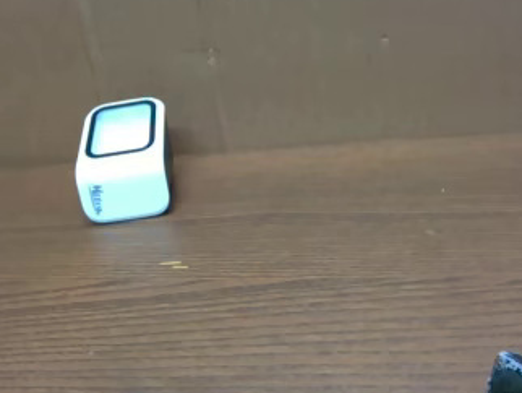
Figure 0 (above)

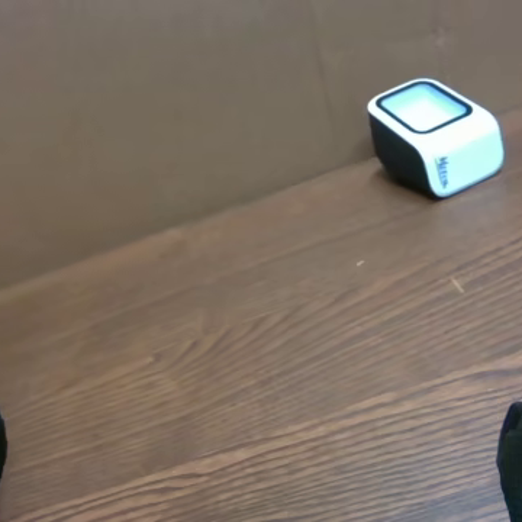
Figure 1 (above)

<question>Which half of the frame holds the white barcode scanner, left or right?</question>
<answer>right</answer>
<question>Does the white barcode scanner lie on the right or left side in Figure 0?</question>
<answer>left</answer>
